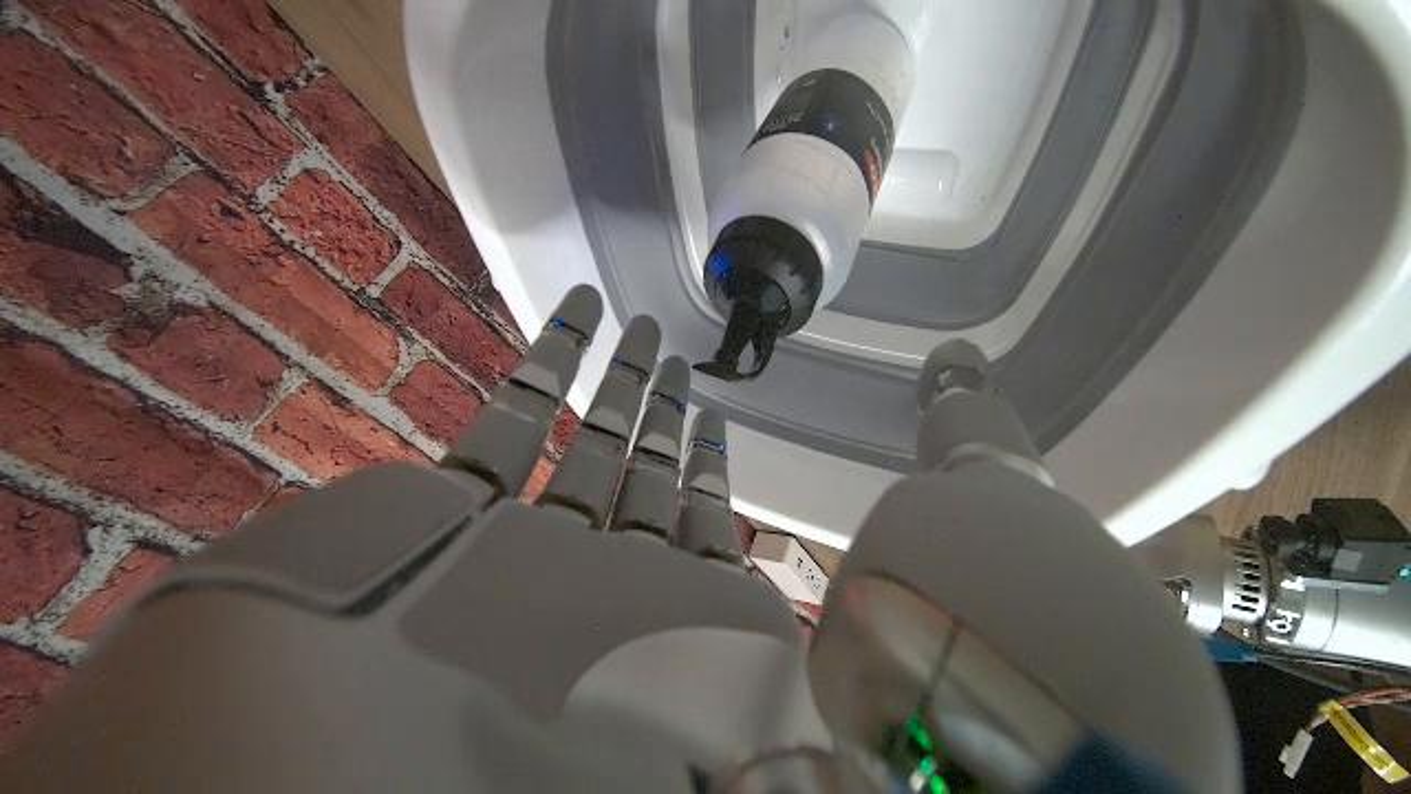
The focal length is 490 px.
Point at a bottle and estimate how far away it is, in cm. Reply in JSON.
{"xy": [796, 199], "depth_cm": 17.6}
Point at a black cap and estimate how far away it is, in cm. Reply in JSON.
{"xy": [761, 279], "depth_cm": 17.0}
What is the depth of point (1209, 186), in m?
0.137
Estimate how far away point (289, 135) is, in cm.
39.5
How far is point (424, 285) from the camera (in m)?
0.465
